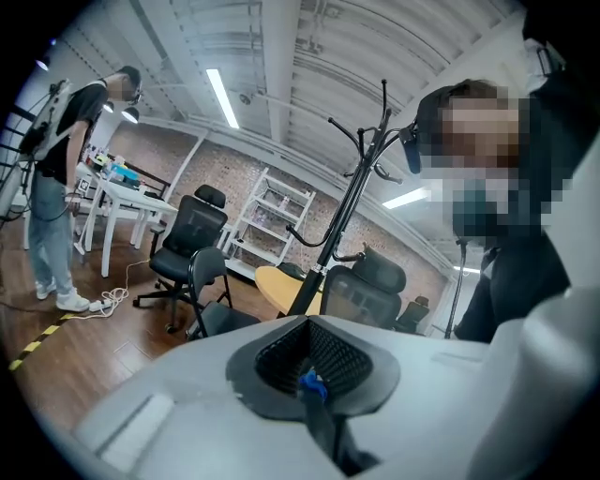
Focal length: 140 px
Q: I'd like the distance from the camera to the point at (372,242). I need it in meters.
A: 2.91m.
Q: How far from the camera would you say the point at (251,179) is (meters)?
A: 2.45m.
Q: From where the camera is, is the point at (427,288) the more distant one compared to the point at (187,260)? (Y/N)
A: Y.
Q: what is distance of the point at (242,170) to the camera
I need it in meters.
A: 2.41m.
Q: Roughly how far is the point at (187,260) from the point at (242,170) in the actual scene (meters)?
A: 2.11m.
